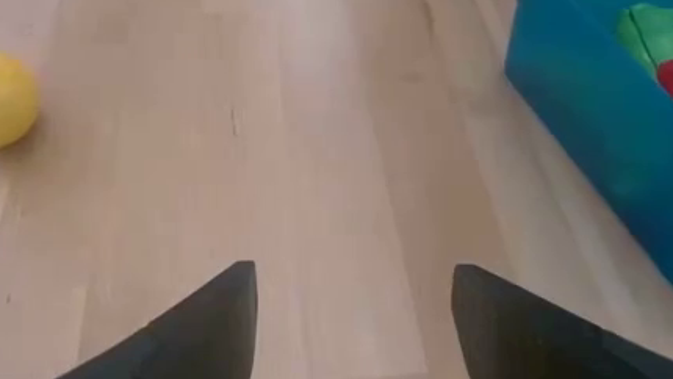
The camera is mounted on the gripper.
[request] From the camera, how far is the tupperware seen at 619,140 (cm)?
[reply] 23.5 cm
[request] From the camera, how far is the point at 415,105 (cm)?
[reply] 28.8 cm
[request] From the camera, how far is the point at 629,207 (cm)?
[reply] 24.1 cm
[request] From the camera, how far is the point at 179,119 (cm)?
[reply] 27.4 cm
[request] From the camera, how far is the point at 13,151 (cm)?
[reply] 25.7 cm
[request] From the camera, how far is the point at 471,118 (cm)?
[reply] 28.4 cm
